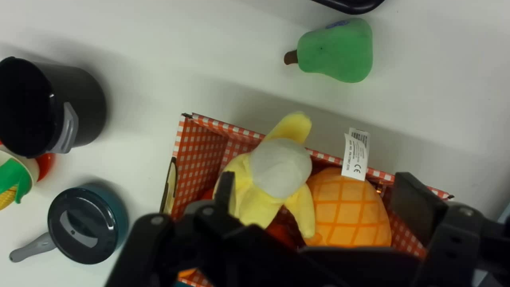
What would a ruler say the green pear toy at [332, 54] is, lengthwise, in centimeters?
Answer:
~7.9 centimeters
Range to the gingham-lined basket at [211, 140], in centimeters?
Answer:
~35.0 centimeters
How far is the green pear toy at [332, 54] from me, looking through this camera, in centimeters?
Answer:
~30.7 centimeters
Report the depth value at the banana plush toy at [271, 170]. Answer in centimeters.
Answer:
~22.9 centimeters
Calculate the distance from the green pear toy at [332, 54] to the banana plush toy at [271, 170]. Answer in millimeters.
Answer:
~154 millimeters
